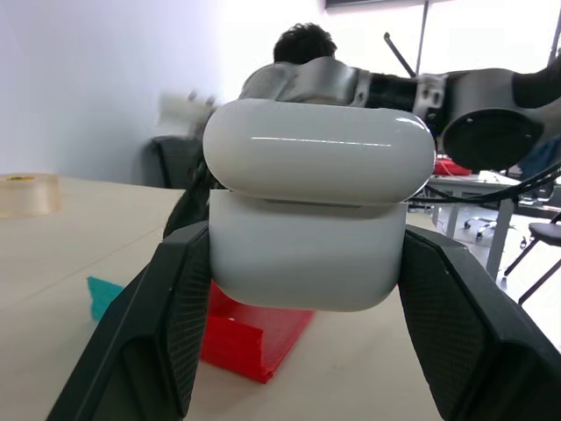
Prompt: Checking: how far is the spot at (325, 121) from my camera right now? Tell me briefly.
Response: Estimated at 76 mm.

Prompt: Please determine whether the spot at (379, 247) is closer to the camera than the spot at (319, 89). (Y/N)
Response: Y

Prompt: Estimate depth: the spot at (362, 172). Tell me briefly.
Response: Looks like 75 mm.

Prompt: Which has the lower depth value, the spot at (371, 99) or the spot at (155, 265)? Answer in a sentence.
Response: It's the spot at (155, 265).

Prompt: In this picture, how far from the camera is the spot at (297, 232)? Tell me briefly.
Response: 85 mm or so.

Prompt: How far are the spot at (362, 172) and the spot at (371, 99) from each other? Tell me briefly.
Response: Straight line: 227 mm.

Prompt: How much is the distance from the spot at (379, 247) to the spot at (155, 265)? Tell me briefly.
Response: Best guess: 51 mm.

